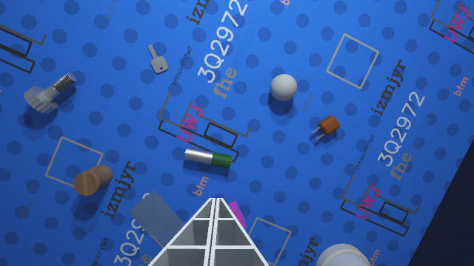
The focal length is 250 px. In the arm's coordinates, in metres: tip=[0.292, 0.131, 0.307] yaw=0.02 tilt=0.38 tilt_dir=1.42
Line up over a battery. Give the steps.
Battery: at (207, 157)
Spot straight below the gripper: (216, 144)
Error right in the image ≈ -0.013 m
Error up in the image ≈ -0.017 m
Image right, in the arm's axes = (cos(yaw), sin(yaw)) = (cos(0.02), sin(0.02)) = (1.000, 0.020)
Image up, in the arm's axes = (-sin(yaw), cos(yaw)) = (-0.020, 1.000)
Move = error right × image right + error up × image up = -0.013 × (1.000, 0.020) + (-0.017) × (-0.020, 1.000) = (-0.013, -0.017) m
Goal = tip + move = (0.292, 0.131) + (-0.013, -0.017) = (0.279, 0.114) m
Length of the move = √((-0.013)² + (-0.017)²) = 0.021 m
Lined up before the move (within 0.02 m)? 0.021 ≥ 0.02, so no
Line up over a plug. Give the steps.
Plug: at (327, 126)
Spot straight below the gripper: (216, 144)
Error right in the image ≈ 0.171 m
Error up in the image ≈ 0.031 m
Image right, in the arm's axes = (cos(yaw), sin(yaw)) = (cos(0.02), sin(0.02)) = (1.000, 0.020)
Image up, in the arm's axes = (-sin(yaw), cos(yaw)) = (-0.020, 1.000)
Move = error right × image right + error up × image up = 0.171 × (1.000, 0.020) + 0.031 × (-0.020, 1.000) = (0.170, 0.034) m
Goal = tip + move = (0.292, 0.131) + (0.170, 0.034) = (0.462, 0.165) m
Length of the move = √(0.170² + 0.034²) = 0.173 m
Lined up before the move (within 0.02 m)? 0.173 ≥ 0.02, so no
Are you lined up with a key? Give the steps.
Key: at (158, 61)
Spot straight below the gripper: (216, 144)
Error right in the image ≈ -0.088 m
Error up in the image ≈ 0.126 m
Image right, in the arm's axes = (cos(yaw), sin(yaw)) = (cos(0.02), sin(0.02)) = (1.000, 0.020)
Image up, in the arm's axes = (-sin(yaw), cos(yaw)) = (-0.020, 1.000)
Move = error right × image right + error up × image up = -0.088 × (1.000, 0.020) + 0.126 × (-0.020, 1.000) = (-0.091, 0.124) m
Goal = tip + move = (0.292, 0.131) + (-0.091, 0.124) = (0.201, 0.255) m
Length of the move = √((-0.091)² + 0.124²) = 0.154 m
Lined up (within 0.02 m)? 0.154 ≥ 0.02, so no
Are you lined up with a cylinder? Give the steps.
Cylinder: at (92, 179)
Spot straight below the gripper: (216, 144)
Error right in the image ≈ -0.168 m
Error up in the image ≈ -0.042 m
Image right, in the arm's axes = (cos(yaw), sin(yaw)) = (cos(0.02), sin(0.02)) = (1.000, 0.020)
Image up, in the arm's axes = (-sin(yaw), cos(yaw)) = (-0.020, 1.000)
Move = error right × image right + error up × image up = -0.168 × (1.000, 0.020) + (-0.042) × (-0.020, 1.000) = (-0.167, -0.045) m
Goal = tip + move = (0.292, 0.131) + (-0.167, -0.045) = (0.125, 0.086) m
Length of the move = √((-0.167)² + (-0.045)²) = 0.173 m
Lined up (within 0.02 m)? 0.173 ≥ 0.02, so no
